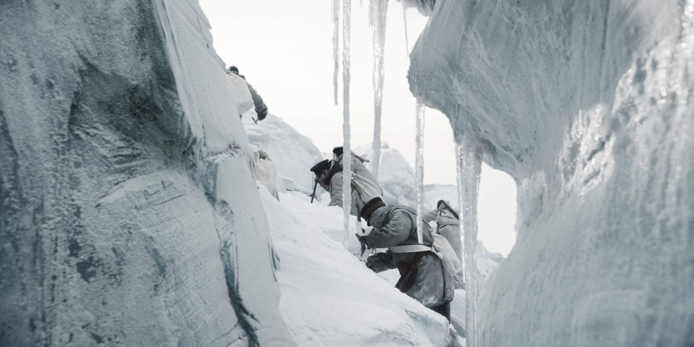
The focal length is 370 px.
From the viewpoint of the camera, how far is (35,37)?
0.81 metres

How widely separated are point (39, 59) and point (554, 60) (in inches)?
50.2

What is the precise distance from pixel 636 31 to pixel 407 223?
3.31 metres

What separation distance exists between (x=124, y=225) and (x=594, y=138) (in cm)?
110

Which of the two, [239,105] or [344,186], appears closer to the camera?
[344,186]

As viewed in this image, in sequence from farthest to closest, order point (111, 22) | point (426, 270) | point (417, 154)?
1. point (426, 270)
2. point (417, 154)
3. point (111, 22)

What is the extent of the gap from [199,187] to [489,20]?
45.2 inches

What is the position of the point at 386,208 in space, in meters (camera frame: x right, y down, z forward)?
(0.45, 0.40, 4.25)

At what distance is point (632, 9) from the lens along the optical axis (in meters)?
0.74

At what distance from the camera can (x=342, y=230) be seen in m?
6.55

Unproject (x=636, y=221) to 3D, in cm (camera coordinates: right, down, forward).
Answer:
(51, 8, 65)

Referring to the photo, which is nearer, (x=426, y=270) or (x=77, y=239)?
(x=77, y=239)

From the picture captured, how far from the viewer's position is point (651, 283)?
0.59 m

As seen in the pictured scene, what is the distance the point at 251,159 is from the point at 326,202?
11.4 m

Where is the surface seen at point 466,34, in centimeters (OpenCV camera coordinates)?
(46, -54, 144)

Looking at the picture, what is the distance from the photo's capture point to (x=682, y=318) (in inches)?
21.3

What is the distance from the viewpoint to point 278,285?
5.67 feet

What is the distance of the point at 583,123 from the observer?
86 centimetres

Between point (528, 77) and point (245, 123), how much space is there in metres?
14.0

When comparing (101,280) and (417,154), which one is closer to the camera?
(101,280)

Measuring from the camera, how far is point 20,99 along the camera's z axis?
0.76 m

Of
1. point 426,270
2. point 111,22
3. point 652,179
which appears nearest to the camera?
point 652,179

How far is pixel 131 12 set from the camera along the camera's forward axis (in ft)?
3.22
